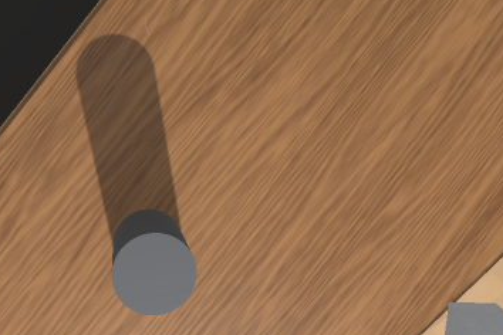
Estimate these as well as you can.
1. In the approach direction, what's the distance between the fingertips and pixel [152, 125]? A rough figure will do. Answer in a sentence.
Along where the gripper points, the separation between its tips and pixel [152, 125] is 15 centimeters.
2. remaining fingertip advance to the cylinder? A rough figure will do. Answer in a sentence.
Only counting the approach direction, the cylinder is forward of the fingertip plane by 9 centimeters.
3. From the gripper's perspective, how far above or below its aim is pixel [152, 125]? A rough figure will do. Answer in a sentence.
The TCP, moving up or down in the tool frame to center on pixel [152, 125], needs to go 2 centimeters up.
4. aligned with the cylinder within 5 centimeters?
yes
